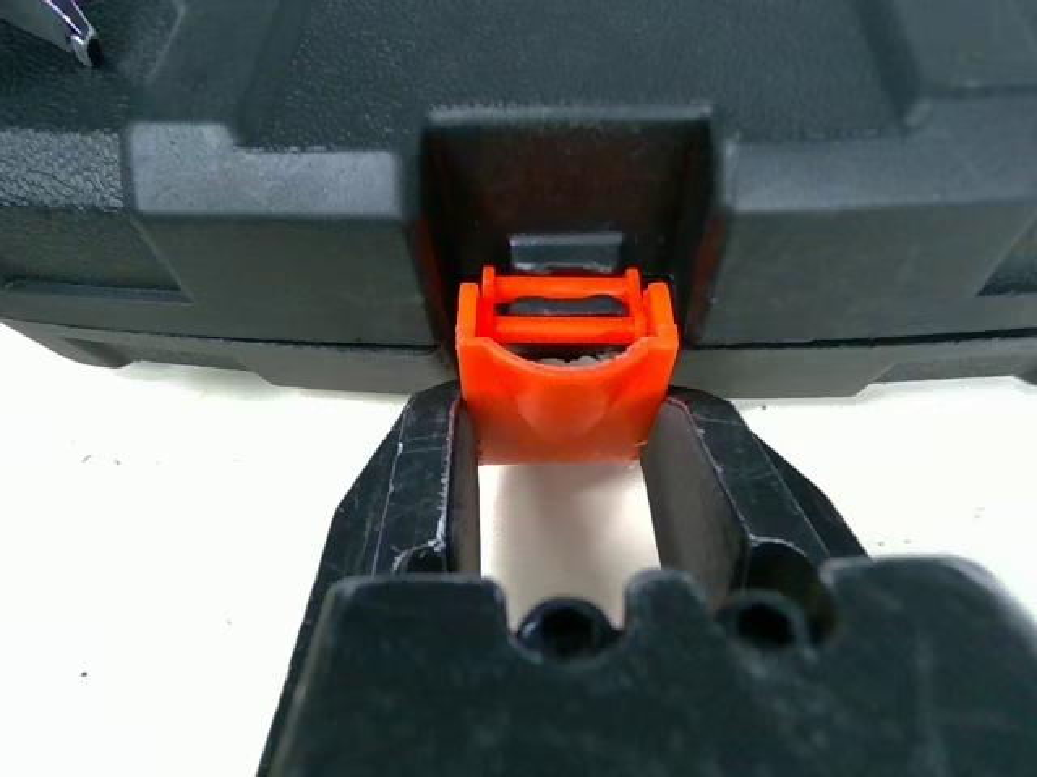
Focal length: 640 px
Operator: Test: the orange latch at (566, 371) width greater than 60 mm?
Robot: No
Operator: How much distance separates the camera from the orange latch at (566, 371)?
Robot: 0.09 m
